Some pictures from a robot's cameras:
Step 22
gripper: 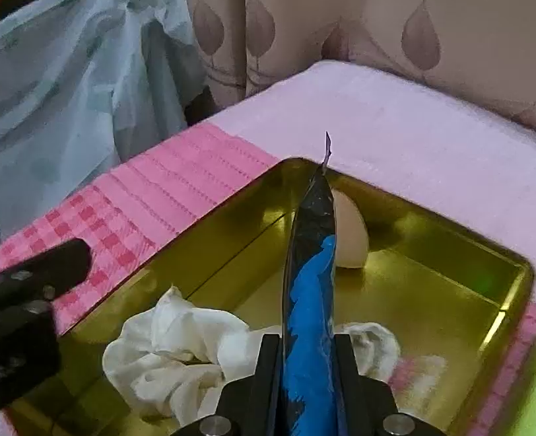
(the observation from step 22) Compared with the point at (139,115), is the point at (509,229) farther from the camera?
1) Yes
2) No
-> 2
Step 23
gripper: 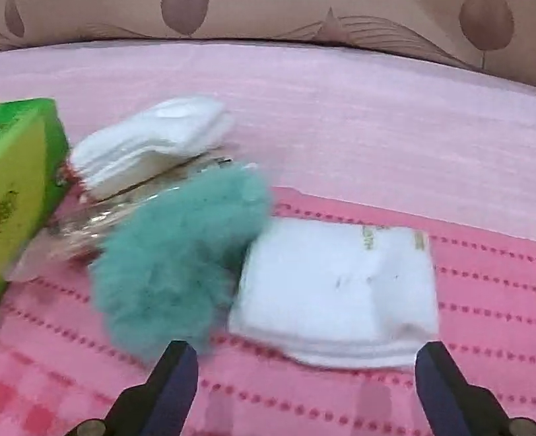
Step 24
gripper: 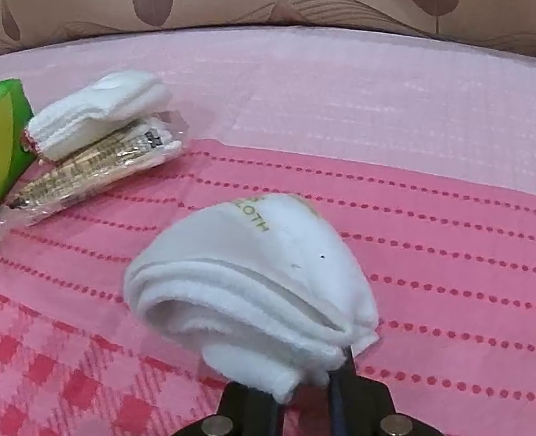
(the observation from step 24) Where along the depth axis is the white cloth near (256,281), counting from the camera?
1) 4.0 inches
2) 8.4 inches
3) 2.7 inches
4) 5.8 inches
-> 1
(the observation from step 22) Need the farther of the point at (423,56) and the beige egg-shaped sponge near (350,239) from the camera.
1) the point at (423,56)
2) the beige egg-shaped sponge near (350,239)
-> 1
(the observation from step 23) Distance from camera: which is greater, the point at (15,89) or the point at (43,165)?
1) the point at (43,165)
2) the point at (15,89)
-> 2
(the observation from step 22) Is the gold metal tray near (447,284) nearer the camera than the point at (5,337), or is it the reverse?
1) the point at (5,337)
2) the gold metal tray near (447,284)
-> 1
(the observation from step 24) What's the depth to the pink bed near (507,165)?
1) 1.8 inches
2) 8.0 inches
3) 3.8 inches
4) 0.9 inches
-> 2
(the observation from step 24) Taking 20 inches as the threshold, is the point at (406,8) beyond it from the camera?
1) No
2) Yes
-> 1
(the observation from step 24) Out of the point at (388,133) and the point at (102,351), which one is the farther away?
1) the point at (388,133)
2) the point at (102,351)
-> 1
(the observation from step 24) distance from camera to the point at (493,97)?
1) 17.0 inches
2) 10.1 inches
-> 2
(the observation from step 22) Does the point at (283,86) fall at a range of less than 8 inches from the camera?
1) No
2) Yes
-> 1
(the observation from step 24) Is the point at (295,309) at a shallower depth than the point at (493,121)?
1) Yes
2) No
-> 1
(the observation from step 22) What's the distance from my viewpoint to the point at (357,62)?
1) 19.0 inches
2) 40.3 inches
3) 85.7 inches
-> 1
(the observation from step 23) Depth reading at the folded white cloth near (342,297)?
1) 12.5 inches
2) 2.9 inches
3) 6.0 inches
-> 3
